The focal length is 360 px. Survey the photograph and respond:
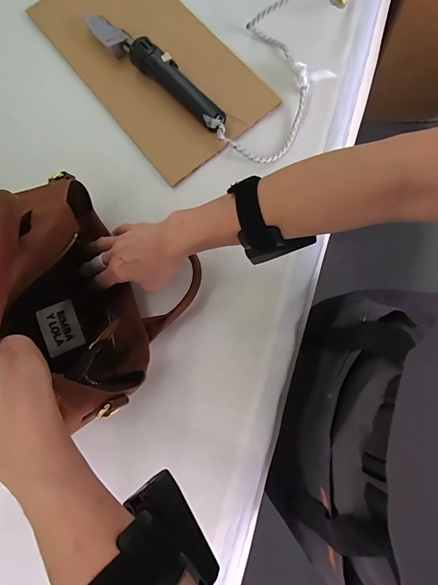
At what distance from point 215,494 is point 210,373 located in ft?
0.399

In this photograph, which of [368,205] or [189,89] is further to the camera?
[189,89]

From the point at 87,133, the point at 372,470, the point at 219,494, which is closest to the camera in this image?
the point at 372,470

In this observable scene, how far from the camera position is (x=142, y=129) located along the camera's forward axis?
1.609 ft

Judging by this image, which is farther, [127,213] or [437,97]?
[437,97]

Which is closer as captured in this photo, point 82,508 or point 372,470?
point 82,508

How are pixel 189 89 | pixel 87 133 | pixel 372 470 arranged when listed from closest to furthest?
pixel 372 470
pixel 189 89
pixel 87 133

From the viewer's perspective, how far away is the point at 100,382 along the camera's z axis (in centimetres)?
34.2

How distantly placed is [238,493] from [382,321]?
0.759 feet

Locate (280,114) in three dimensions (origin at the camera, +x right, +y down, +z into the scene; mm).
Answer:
(83, -239, 477)

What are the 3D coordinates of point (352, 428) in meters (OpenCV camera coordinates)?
(0.116, 0.117, 0.318)

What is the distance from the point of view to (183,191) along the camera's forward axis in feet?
1.550

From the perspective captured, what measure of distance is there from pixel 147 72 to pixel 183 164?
140 mm

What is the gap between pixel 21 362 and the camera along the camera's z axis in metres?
0.241

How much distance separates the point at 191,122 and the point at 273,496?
62.0 centimetres

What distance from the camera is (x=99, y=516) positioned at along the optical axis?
0.194 m

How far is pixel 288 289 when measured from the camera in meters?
0.436

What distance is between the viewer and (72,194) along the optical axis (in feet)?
1.382

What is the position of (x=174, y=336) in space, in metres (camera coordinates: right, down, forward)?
(-0.051, 0.050, 0.424)

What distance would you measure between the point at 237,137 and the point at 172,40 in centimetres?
19.9

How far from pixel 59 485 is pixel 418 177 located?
0.269 meters

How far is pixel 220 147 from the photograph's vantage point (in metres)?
0.474

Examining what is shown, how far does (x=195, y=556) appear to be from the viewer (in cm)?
23.6
